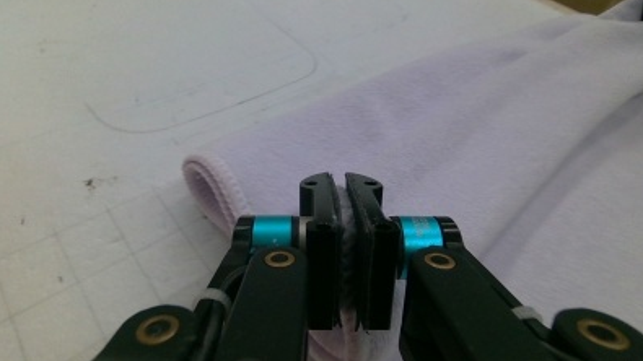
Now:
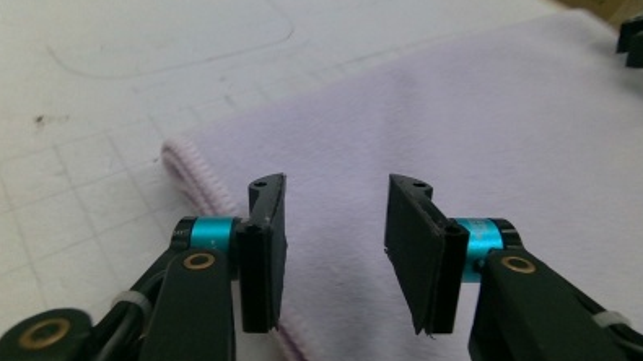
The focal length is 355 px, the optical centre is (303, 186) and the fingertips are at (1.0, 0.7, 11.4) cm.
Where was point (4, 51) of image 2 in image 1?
[47, 113]
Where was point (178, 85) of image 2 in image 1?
[214, 132]
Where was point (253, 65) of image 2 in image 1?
[283, 104]
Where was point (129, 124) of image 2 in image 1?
[174, 179]
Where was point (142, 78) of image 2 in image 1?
[180, 129]
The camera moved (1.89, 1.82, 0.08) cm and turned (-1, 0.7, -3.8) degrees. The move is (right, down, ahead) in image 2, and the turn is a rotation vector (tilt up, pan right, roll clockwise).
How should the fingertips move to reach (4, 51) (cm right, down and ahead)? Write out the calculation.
Same point in image 1: (47, 113)
Lens distortion: small
With the camera's turn undone = (47, 113) rotated by (1, -0.7, 3.8) degrees = (45, 89)
Shift in x = 45 - 4 = 41 px
Pixels from centre = 45 - 303 = -258 px
Depth = (focal length × move right - pixels from centre × move ahead) / shift = (355 × 1.89 - (-258) × 0.08) / 41 = (670.95 - (-20.64)) / 41 = 691.59 / 41 = 16.9 cm
Right of the camera ≈ -14.4 cm
Down from the camera ≈ -6.6 cm
Offset = (right, down, depth) - fingertips = (-14.4, -6.6, 16.9) - (1.0, 0.7, 11.4) = (-15.4, -7.3, 5.5) cm
Would closing now pinch that exact spot? no
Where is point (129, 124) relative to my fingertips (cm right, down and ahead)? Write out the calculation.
Same point in image 1: (174, 179)
Lens distortion: small
With the camera's turn undone = (174, 179) rotated by (1, -0.7, 3.8) degrees = (170, 164)
Shift in x = 170 - 129 = 41 px
Pixels from centre = 170 - 303 = -133 px
Depth = (focal length × move right - pixels from centre × move ahead) / shift = (355 × 1.89 - (-133) × 0.08) / 41 = (670.95 - (-10.64)) / 41 = 681.59 / 41 = 16.6 cm
Right of the camera = (x - centre x) × depth / focal length = (129 - 303) × 16.6 / 355 = -8.1 cm
Down from the camera = (y - centre y) × depth / focal length = (124 - 186) × 16.6 / 355 = -2.9 cm
Offset = (right, down, depth) - fingertips = (-8.1, -2.9, 16.6) - (1.0, 0.7, 11.4) = (-9.1, -3.6, 5.2) cm
Would closing now pinch that exact spot? no
